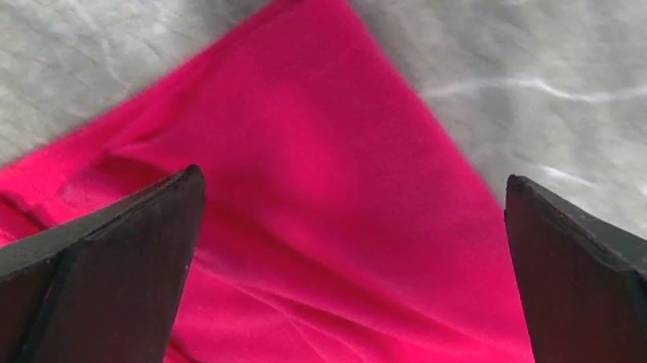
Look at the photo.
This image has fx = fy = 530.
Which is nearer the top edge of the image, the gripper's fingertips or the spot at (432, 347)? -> The gripper's fingertips are nearer the top of the image than the spot at (432, 347).
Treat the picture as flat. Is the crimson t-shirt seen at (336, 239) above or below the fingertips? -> In the picture, the crimson t-shirt seen at (336, 239) is below the fingertips.
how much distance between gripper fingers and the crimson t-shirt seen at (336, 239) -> Distance is 3.7cm.
